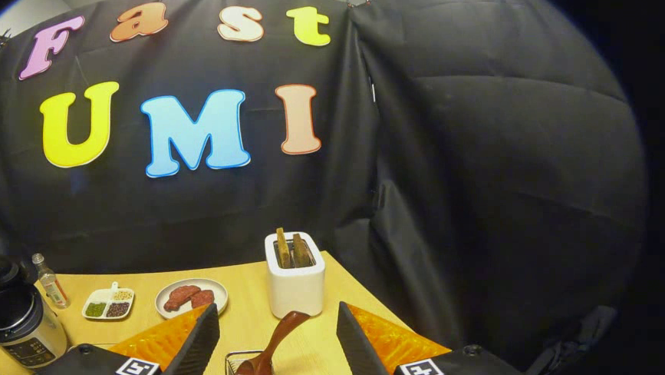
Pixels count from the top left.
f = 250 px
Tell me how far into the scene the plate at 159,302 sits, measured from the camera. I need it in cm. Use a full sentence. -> The plate at 159,302 appears at a camera distance of 45.3 cm.
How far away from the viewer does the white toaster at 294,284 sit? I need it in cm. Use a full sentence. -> The range from the camera to the white toaster at 294,284 is 47.0 cm.
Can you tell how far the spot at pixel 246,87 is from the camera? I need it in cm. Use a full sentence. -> As far as I can tell, the spot at pixel 246,87 is 78.3 cm from the camera.
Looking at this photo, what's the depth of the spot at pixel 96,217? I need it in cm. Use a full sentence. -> The spot at pixel 96,217 is at a depth of 52.5 cm.
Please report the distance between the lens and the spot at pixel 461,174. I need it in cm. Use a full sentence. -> The picture puts the spot at pixel 461,174 at a depth of 78.6 cm.
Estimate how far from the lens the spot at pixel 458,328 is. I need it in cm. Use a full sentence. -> The distance between the lens and the spot at pixel 458,328 is 70.8 cm.
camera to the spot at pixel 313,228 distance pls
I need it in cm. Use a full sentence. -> The spot at pixel 313,228 appears at a camera distance of 98.8 cm.
